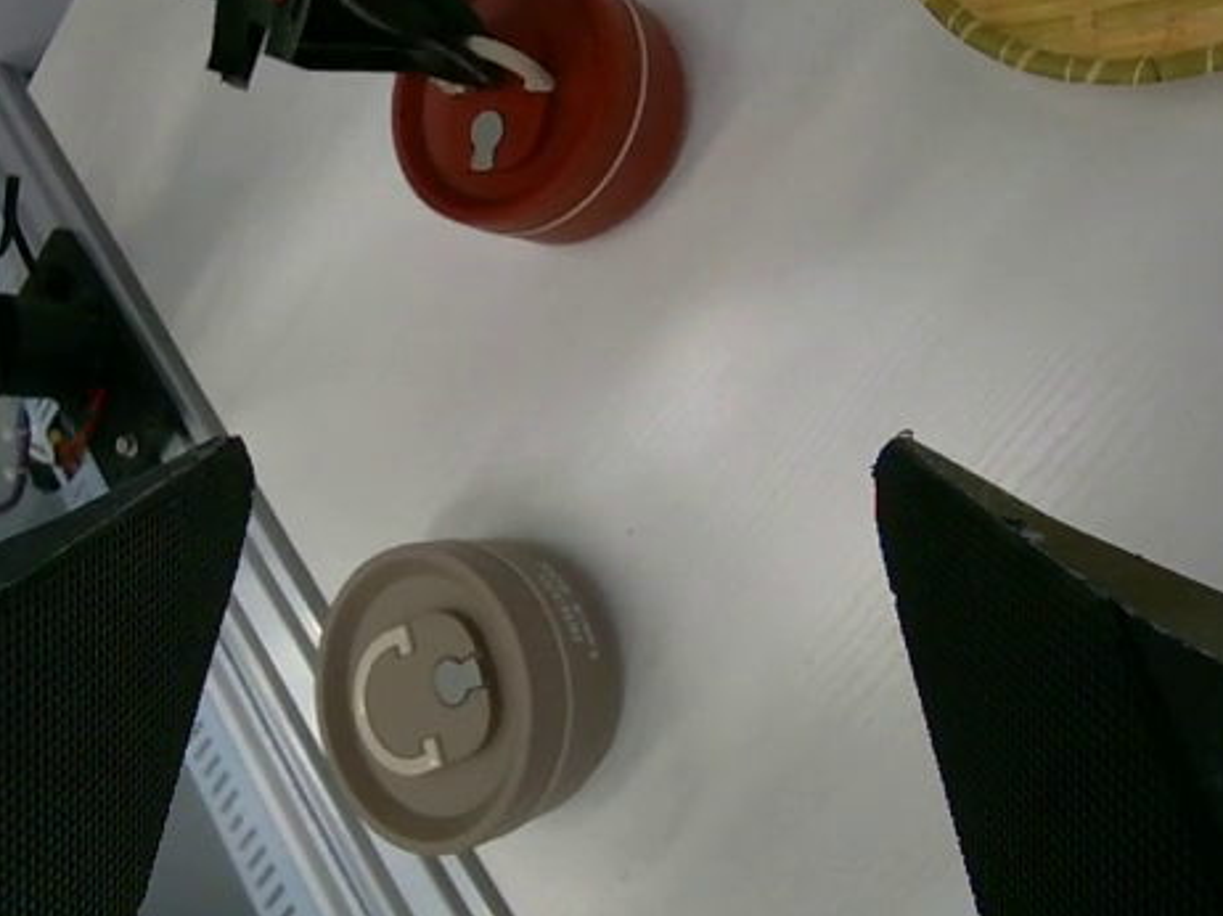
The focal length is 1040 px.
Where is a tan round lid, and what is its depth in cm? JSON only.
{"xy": [467, 673], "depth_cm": 38.5}
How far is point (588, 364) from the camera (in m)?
0.447
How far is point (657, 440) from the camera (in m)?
0.423
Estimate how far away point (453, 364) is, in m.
0.492
